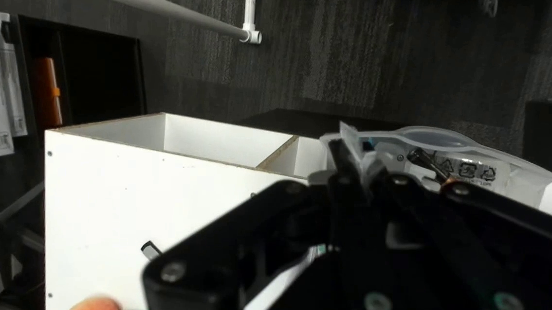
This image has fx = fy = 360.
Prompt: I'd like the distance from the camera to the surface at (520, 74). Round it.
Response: 104 cm

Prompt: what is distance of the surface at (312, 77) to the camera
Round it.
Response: 118 cm

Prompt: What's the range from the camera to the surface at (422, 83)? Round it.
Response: 110 cm

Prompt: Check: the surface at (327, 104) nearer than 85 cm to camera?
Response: No

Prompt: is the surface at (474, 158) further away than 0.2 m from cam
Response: Yes

